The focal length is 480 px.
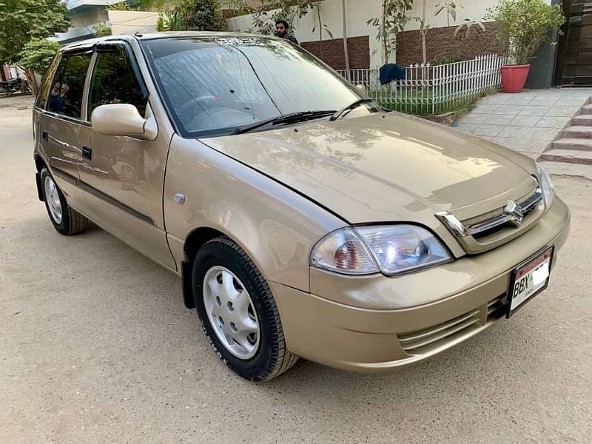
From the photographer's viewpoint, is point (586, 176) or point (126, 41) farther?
point (586, 176)

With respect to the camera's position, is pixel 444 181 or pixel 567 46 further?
pixel 567 46

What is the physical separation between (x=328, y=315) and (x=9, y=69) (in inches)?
1783

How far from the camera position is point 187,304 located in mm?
2654

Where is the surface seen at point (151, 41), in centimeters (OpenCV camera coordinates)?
(-89, -111, 298)

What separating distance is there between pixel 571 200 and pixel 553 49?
18.6 ft

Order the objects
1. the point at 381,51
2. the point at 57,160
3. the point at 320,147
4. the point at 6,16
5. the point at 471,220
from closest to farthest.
the point at 471,220 < the point at 320,147 < the point at 57,160 < the point at 381,51 < the point at 6,16

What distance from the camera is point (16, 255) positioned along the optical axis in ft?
13.6

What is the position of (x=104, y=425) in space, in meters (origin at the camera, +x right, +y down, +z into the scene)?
(-0.86, 0.91, 2.16)

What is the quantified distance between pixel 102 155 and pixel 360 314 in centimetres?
214

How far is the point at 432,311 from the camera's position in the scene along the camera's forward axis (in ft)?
5.90

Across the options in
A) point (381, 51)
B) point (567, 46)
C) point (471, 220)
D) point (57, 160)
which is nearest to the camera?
point (471, 220)

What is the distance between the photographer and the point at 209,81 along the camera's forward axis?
9.25 feet

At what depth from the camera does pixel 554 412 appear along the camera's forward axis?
2.11 metres

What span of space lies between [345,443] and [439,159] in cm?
138

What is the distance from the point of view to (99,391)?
238 centimetres

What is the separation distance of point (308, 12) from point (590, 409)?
1282 cm

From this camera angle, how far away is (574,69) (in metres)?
9.23

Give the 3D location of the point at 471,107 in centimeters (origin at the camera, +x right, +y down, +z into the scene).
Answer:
(301, -196, 827)

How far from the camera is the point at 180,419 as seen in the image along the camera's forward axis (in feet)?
7.16

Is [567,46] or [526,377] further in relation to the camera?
[567,46]

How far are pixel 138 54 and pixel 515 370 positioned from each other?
107 inches

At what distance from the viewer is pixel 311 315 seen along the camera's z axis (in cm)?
189
